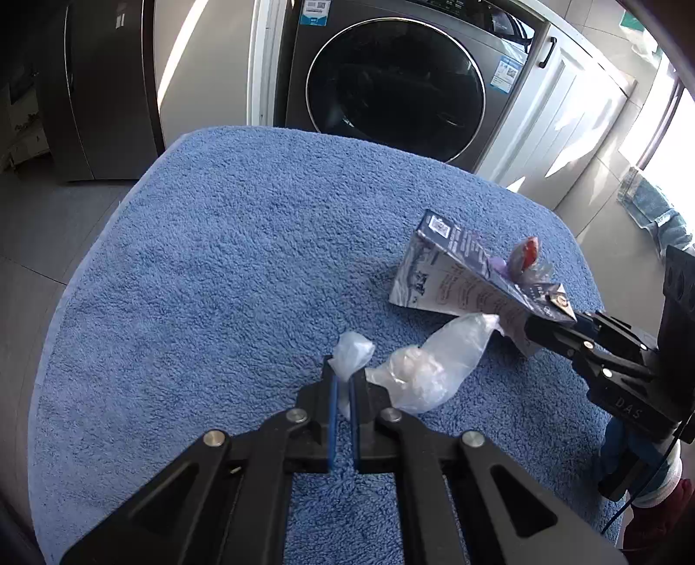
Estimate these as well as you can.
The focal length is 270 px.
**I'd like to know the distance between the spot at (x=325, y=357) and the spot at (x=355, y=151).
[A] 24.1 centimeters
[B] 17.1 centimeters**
A

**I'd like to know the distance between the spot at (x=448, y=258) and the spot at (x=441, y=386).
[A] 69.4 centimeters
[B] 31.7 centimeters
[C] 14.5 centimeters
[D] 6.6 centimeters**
D

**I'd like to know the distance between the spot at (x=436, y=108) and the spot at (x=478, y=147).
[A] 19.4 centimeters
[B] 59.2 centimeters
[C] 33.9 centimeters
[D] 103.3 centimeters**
A

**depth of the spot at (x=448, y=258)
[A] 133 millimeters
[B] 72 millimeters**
A

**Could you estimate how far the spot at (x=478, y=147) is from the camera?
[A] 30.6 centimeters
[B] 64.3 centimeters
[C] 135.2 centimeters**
B

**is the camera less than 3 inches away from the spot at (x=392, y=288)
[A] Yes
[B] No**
B

